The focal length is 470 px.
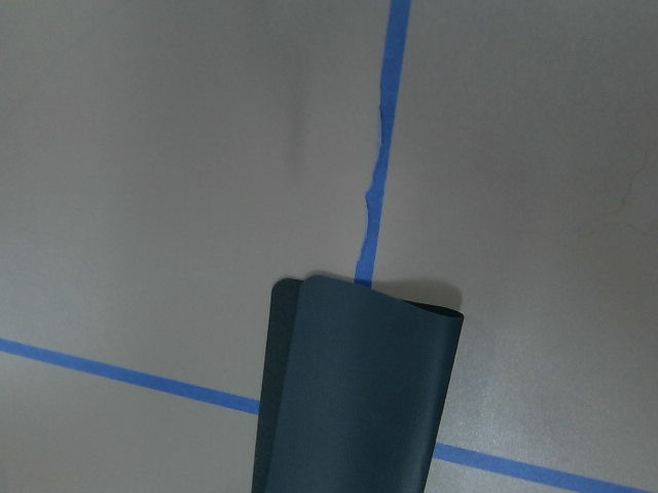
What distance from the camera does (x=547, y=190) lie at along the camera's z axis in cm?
23.4

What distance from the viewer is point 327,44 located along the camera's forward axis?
0.807ft

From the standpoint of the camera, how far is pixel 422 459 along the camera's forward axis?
0.261 metres

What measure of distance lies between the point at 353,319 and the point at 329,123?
108 mm

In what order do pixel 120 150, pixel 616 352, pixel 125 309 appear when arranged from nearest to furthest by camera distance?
pixel 616 352
pixel 120 150
pixel 125 309

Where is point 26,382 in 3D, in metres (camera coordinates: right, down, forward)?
(-0.218, 0.099, 0.340)

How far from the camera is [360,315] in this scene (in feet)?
0.855

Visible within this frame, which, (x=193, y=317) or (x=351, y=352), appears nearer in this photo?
(x=351, y=352)

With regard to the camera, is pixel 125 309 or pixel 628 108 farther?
pixel 125 309

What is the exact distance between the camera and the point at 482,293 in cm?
25.0

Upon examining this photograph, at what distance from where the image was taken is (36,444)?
34.8 centimetres

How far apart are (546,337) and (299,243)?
0.461 ft

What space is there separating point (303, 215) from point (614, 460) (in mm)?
211

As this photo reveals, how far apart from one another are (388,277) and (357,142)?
0.075m

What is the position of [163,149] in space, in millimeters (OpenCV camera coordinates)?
(-97, -56, 279)

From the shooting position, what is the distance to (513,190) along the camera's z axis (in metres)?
0.237

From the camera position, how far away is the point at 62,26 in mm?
280

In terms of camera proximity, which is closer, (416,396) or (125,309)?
(416,396)

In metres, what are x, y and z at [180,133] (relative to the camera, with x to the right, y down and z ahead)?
(-0.086, -0.065, 0.275)

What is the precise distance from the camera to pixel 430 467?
0.274 m

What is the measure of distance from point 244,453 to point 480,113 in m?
0.248

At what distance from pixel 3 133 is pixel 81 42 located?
3.29 inches

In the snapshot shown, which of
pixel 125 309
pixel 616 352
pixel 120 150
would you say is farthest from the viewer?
pixel 125 309
